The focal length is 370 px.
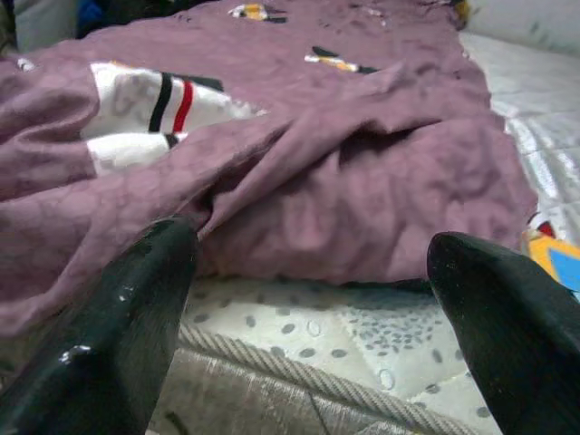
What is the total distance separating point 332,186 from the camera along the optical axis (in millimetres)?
200

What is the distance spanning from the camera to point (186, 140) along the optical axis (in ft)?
0.610

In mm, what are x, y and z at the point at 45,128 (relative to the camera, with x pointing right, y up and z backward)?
(-121, 44, -180)

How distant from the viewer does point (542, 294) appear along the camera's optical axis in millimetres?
63

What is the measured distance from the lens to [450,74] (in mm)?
634

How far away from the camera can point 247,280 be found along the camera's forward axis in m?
0.227

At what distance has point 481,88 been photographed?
62.1 centimetres

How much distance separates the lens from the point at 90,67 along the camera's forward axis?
205 millimetres

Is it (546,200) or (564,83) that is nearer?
(546,200)

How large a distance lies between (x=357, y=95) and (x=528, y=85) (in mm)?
682

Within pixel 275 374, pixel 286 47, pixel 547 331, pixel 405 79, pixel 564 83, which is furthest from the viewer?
pixel 564 83

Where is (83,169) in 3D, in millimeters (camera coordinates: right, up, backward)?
(-101, 24, -178)

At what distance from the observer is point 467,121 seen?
0.946 ft

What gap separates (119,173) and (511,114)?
0.609 meters

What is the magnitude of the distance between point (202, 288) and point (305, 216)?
0.079 meters

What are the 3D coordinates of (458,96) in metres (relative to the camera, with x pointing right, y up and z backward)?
(0.239, 0.175, -0.528)

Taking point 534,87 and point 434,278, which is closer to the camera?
point 434,278

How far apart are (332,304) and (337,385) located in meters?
0.050

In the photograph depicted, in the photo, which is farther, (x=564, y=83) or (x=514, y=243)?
(x=564, y=83)

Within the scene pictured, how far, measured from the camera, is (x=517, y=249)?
24.9cm

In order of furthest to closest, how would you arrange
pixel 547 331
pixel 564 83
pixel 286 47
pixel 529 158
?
pixel 564 83, pixel 286 47, pixel 529 158, pixel 547 331

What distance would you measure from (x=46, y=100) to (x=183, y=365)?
0.153m

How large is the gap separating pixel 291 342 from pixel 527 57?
3.695ft
